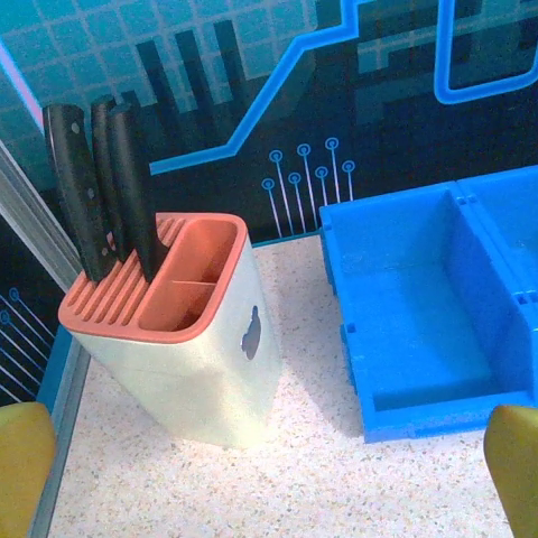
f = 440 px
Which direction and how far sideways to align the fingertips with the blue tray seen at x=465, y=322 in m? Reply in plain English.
For the blue tray seen at x=465, y=322: 0.219 metres to the right.
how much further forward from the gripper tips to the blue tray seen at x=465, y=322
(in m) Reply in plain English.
Approximately 0.336 metres.
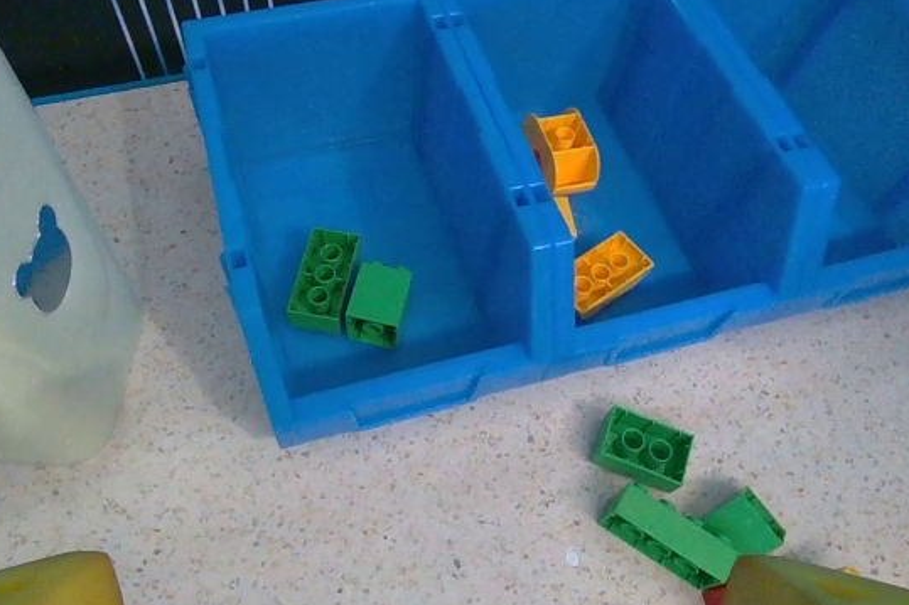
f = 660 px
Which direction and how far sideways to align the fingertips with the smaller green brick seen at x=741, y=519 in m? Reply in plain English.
For the smaller green brick seen at x=741, y=519: 0.171 metres to the right.
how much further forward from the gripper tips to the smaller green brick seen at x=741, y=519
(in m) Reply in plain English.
Approximately 0.203 metres.
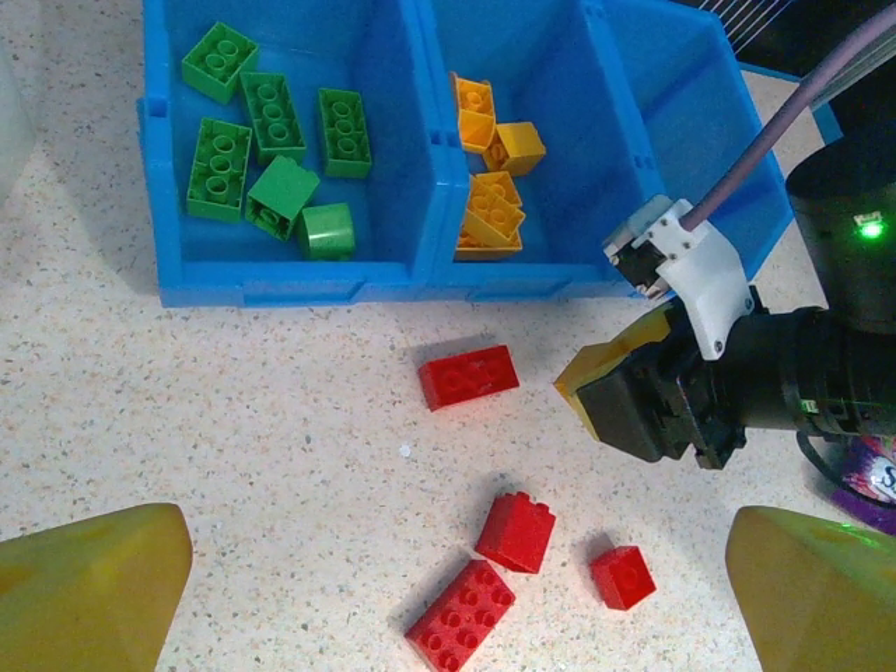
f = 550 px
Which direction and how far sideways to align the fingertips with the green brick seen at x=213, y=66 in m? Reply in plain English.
For the green brick seen at x=213, y=66: 0.173 metres to the left.
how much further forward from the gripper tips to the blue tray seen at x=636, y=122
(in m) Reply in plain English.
Approximately 0.350 metres.
